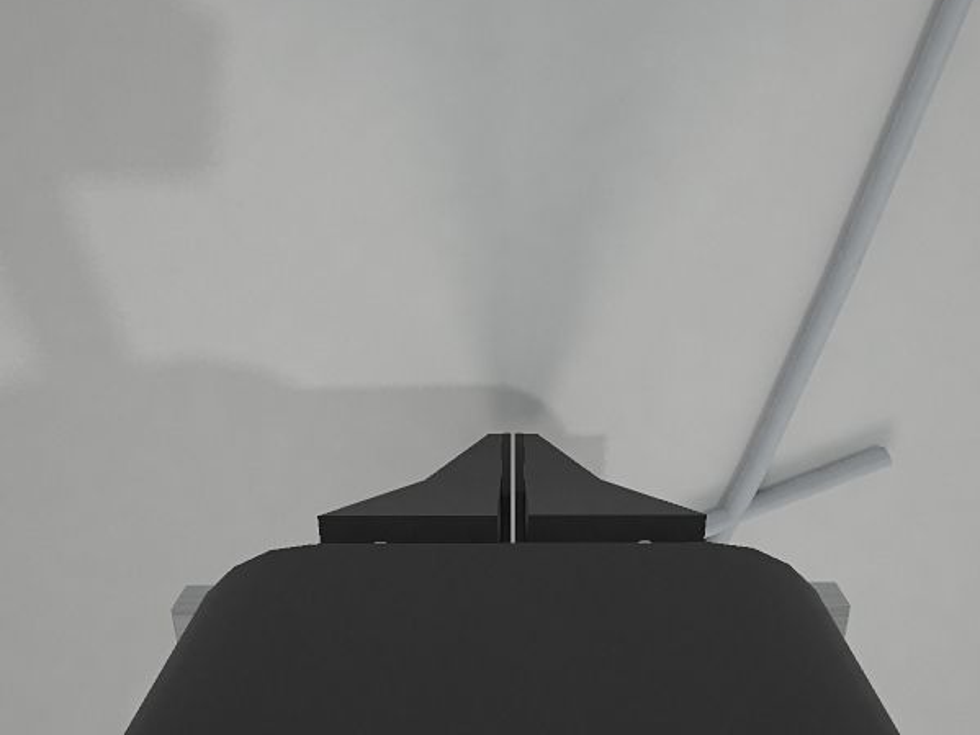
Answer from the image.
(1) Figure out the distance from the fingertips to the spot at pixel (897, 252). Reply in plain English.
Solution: Straight-line range from the fingertips to the spot at pixel (897, 252): 0.087 meters.
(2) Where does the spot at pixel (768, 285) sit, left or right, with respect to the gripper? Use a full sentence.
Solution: With the gripper as reference, the spot at pixel (768, 285) sits to the right.
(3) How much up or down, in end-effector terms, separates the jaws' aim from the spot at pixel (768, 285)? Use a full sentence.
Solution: Seen from the wrist camera, the spot at pixel (768, 285) sits off the gripper axis vertically, at 0.034 meters up.
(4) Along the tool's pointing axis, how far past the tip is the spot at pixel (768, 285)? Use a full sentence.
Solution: The forward offset of the spot at pixel (768, 285) from the gripper's fingertips along the approach axis is 0.008 meters.
